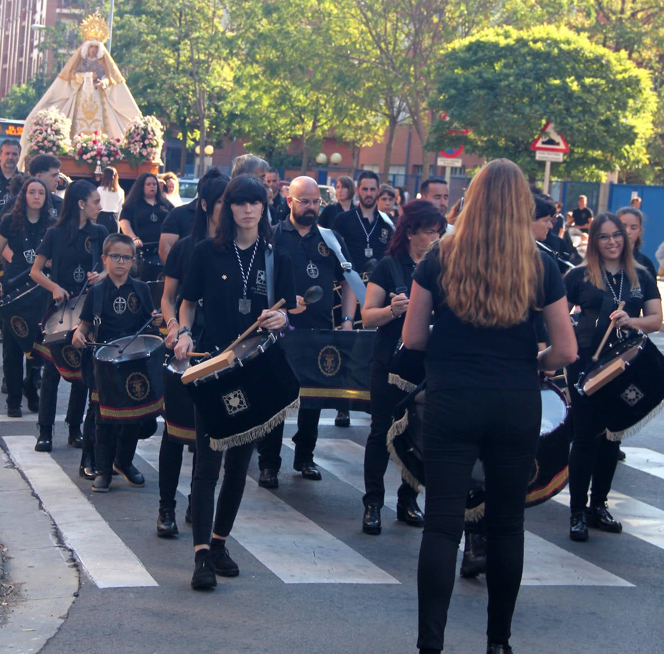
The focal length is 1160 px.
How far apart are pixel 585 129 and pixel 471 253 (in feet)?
75.7

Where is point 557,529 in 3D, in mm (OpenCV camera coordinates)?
(1365, 1227, 7030)

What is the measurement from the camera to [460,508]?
4.31m

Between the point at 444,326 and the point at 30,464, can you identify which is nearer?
the point at 444,326

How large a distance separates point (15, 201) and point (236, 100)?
37.4 metres

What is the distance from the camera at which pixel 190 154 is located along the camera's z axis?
78.3 m

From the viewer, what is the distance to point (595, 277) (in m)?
7.01

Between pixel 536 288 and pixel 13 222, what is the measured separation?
6.09m

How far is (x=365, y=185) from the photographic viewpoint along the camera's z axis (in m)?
9.38

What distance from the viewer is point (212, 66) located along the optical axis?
53.1m

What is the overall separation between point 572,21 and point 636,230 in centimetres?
2944

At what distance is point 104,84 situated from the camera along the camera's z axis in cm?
1867

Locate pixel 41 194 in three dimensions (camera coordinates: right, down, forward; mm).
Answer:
(-2341, -1071, 9299)

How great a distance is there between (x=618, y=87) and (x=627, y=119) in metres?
0.85

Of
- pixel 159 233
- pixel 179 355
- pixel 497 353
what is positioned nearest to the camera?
pixel 497 353

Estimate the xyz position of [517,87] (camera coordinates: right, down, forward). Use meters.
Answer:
(4.34, -5.60, 27.15)

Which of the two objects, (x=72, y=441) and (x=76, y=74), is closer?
(x=72, y=441)

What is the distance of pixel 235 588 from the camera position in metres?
5.42

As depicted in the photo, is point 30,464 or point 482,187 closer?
point 482,187

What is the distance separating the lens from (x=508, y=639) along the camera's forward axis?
15.6 feet

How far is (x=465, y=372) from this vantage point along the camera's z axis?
4.27m

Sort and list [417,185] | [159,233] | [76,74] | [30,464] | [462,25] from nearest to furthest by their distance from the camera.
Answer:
[30,464] → [159,233] → [76,74] → [462,25] → [417,185]

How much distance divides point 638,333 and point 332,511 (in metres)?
2.12
